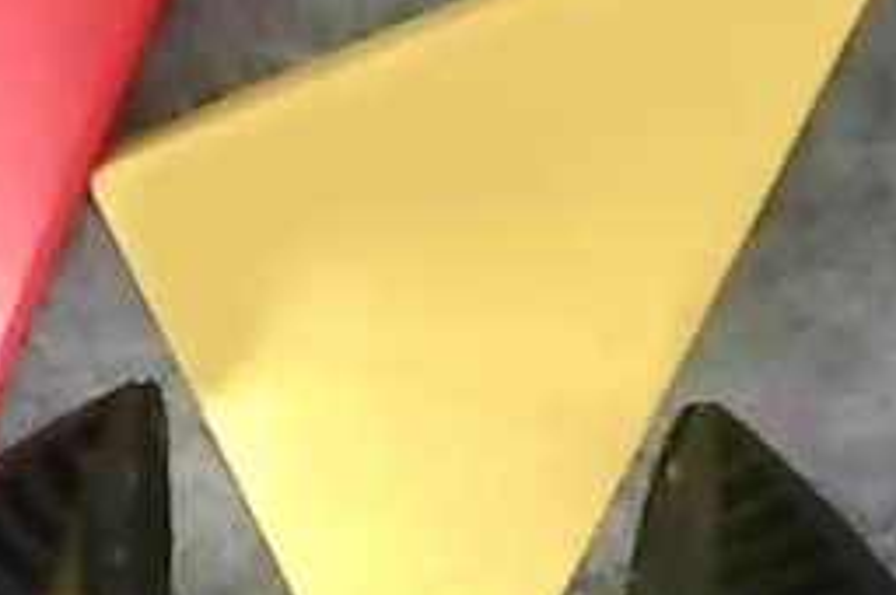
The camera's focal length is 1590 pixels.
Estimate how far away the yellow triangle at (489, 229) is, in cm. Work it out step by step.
Real size: about 4.2 cm
Edge pixels: (229, 95), (695, 336)
Size in pixels = sqrt((695 - 229)^2 + (336 - 95)^2) = 525 px
Distance from the camera = focal length * real size / size in pixels = 1590 * 4.2 / 525 = 12.7 cm
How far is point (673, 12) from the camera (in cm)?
12.0
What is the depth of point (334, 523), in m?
0.135
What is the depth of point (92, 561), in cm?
11.0
